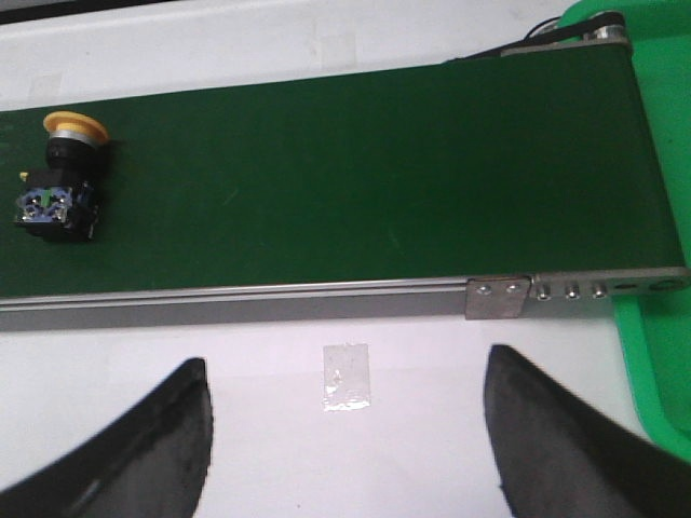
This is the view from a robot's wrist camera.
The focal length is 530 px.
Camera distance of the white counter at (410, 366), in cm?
34.4 centimeters
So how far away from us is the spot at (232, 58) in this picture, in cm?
47.7 centimeters
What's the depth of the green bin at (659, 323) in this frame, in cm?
32.7 centimeters
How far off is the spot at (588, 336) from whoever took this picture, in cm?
33.4 centimeters
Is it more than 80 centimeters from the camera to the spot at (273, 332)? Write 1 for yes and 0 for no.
0
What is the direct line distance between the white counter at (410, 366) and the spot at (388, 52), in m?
0.264 meters
